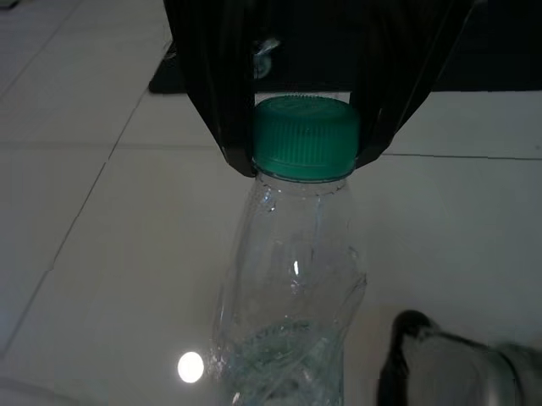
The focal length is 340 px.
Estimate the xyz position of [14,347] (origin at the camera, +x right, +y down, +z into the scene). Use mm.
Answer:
(-503, 272, 652)

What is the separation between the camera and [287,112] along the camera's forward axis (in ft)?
0.279

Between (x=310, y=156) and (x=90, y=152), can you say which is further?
(x=90, y=152)

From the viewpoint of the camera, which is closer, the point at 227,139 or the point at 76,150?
the point at 227,139

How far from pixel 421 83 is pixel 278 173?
0.039 meters

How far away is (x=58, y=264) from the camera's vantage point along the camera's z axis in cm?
73.4

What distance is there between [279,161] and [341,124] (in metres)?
0.018

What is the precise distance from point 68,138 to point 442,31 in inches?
41.41

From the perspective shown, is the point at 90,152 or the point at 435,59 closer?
the point at 435,59

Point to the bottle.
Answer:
[291, 331]

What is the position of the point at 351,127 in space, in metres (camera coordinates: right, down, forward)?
(0.020, -0.021, 0.085)

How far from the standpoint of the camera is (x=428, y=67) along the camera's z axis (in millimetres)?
68

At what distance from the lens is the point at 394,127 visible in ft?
0.268

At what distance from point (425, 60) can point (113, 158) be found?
89.2cm

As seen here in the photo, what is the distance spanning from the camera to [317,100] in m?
0.093

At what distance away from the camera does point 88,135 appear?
2.970 feet

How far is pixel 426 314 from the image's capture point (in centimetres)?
54.9

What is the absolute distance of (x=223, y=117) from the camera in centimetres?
7.6
